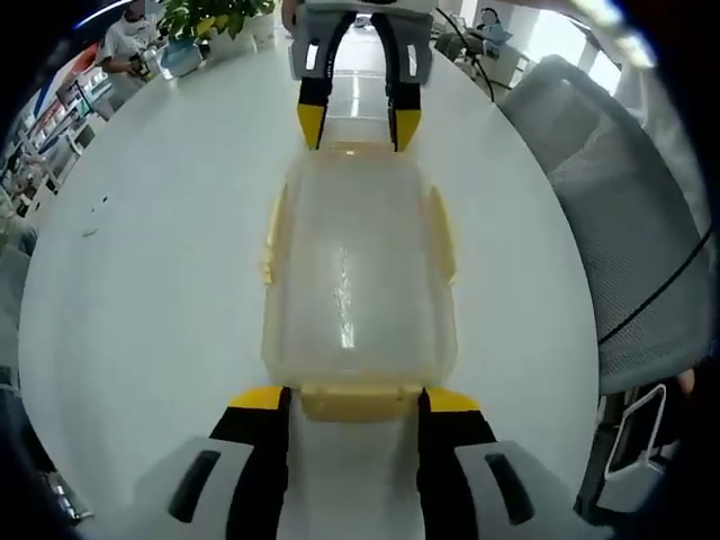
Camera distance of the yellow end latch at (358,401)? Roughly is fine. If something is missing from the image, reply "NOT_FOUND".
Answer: ~4 inches.
